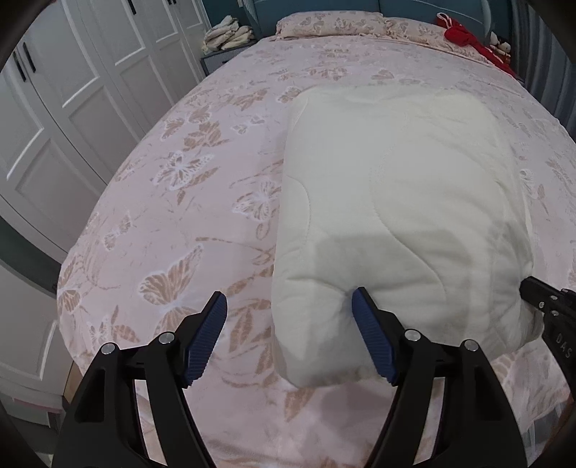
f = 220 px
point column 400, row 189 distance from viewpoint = 0.116 meters
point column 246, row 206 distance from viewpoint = 0.272 meters
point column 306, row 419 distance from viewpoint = 0.138 meters
